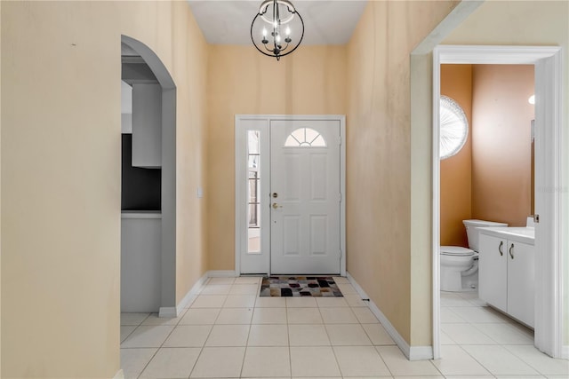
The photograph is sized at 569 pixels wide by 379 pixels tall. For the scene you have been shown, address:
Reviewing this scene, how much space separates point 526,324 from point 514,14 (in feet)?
7.73

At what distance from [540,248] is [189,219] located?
3.00m

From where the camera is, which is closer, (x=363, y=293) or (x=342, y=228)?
(x=363, y=293)

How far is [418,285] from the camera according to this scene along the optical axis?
6.56 feet

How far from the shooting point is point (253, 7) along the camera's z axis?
3.08m

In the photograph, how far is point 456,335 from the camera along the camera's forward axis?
92.4 inches

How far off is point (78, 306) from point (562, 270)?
9.55 feet

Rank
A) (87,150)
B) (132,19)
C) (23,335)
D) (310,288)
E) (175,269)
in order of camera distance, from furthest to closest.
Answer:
1. (310,288)
2. (175,269)
3. (132,19)
4. (87,150)
5. (23,335)

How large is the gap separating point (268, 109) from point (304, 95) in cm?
51

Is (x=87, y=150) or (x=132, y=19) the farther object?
(x=132, y=19)

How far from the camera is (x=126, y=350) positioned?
2.13 meters

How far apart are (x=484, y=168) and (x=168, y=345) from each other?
12.7 feet

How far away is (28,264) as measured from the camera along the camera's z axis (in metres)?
1.07

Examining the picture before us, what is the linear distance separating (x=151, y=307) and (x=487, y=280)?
3.19 meters

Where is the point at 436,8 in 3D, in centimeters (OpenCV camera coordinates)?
(85, -102, 166)

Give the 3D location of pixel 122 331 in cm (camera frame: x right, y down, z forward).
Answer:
(-132, 116, 240)

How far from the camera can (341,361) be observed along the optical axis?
1980mm

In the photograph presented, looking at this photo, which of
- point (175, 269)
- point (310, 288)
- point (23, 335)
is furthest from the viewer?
point (310, 288)

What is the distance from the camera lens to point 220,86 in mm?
3941

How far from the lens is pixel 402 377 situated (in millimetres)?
1804

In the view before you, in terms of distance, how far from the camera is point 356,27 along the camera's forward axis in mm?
3482

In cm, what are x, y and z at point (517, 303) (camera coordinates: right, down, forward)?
(193, 94, 244)

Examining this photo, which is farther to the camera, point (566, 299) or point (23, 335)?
point (566, 299)
